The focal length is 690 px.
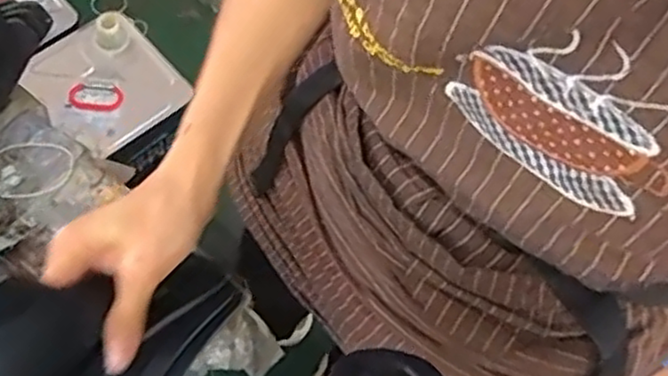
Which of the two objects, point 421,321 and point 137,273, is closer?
point 137,273

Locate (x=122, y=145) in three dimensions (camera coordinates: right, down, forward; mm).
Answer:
(-344, -69, 1092)

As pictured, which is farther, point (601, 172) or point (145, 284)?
point (145, 284)

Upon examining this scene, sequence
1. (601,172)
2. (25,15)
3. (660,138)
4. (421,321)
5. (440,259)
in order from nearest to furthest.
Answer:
(660,138)
(601,172)
(440,259)
(421,321)
(25,15)

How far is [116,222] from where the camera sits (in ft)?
1.190

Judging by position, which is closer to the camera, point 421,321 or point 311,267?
point 421,321

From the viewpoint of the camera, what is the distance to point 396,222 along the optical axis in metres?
0.415

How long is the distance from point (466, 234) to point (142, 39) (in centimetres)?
90.5

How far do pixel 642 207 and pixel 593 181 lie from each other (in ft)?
0.061

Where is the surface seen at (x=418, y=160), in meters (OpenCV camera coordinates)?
(0.048, -0.016, 0.413)

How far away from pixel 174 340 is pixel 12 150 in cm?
38.1

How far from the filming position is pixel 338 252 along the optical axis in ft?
1.626

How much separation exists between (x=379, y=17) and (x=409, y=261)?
0.644ft

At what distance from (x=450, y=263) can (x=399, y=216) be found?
0.038 metres

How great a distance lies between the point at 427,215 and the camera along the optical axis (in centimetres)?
41.0

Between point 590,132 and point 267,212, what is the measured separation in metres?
0.380

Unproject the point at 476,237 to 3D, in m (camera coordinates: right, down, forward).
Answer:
(0.078, 0.028, 0.405)

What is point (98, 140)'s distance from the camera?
109.4 centimetres

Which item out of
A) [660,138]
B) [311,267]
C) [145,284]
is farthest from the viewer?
[311,267]

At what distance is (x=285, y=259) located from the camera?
0.617 m

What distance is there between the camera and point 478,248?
0.406 m

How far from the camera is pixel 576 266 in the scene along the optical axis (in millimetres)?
344

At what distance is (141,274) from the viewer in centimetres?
36.2
